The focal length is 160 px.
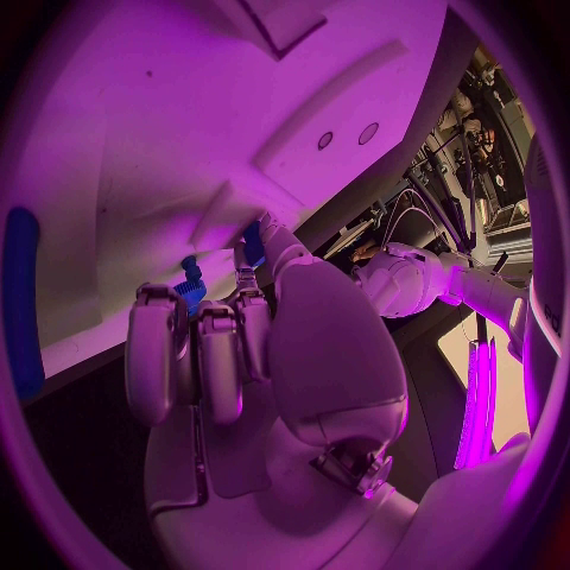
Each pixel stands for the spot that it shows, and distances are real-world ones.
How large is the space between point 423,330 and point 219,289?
308.0 cm

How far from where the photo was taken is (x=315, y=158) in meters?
0.100

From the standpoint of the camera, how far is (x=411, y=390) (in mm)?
1422

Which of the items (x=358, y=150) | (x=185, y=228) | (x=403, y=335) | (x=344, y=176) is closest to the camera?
(x=185, y=228)

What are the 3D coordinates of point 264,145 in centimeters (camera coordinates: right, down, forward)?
(-0.9, -6.2, 7.7)

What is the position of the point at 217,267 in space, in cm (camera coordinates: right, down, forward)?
(-7.4, -1.6, 18.1)

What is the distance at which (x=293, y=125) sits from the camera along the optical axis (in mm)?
70

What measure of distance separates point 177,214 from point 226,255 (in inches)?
3.63

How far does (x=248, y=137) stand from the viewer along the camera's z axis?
0.067 m

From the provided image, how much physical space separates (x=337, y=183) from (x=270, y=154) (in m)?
0.117

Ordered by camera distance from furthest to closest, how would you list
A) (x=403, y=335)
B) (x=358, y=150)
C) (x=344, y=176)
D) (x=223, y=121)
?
(x=403, y=335)
(x=344, y=176)
(x=358, y=150)
(x=223, y=121)

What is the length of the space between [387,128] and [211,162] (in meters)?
0.156

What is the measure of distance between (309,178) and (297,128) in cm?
5.2

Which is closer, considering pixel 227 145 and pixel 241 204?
pixel 227 145

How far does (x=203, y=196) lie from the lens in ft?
0.266

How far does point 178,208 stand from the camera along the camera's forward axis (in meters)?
0.075

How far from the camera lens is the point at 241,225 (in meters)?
0.122

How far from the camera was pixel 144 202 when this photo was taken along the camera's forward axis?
56mm

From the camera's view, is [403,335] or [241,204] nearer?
[241,204]

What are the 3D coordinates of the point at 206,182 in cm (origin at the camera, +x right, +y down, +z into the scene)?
(-4.0, -4.4, 7.4)

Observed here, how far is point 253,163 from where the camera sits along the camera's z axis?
0.084 meters

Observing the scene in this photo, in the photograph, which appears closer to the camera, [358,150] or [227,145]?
[227,145]
